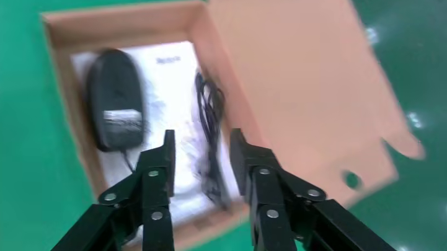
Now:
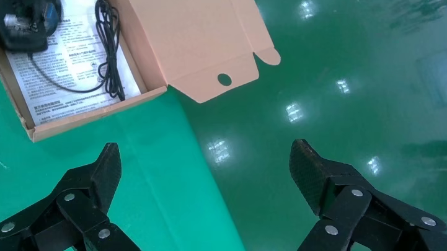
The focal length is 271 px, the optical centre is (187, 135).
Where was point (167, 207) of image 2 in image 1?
out of view
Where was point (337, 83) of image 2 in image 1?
out of view
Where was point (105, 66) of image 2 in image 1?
[205, 160]
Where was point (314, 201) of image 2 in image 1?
on the gripper
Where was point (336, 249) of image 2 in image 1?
on the gripper
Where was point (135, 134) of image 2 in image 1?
[236, 248]
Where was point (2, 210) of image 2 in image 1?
out of view
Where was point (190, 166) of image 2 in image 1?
out of view
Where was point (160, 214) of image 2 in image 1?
out of view
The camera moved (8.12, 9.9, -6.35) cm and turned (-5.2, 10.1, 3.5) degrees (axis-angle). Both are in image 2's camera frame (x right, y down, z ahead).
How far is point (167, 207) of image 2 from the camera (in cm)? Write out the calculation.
In image 1: out of view, so can't triangulate
Depth by eye ≈ 38.8 cm
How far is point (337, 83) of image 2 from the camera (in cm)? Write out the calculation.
In image 1: out of view, so can't triangulate
Depth by eye ≈ 69.0 cm
